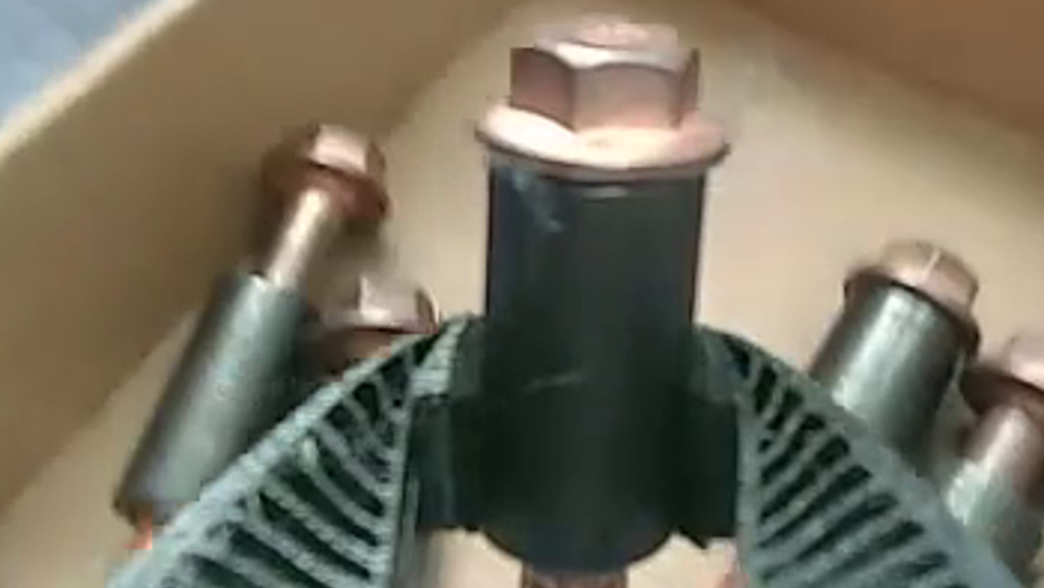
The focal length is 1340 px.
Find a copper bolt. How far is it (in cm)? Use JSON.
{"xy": [326, 168], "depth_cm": 20.7}
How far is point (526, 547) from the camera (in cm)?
11.2
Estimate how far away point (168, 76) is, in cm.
18.7
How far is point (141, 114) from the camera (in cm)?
18.5
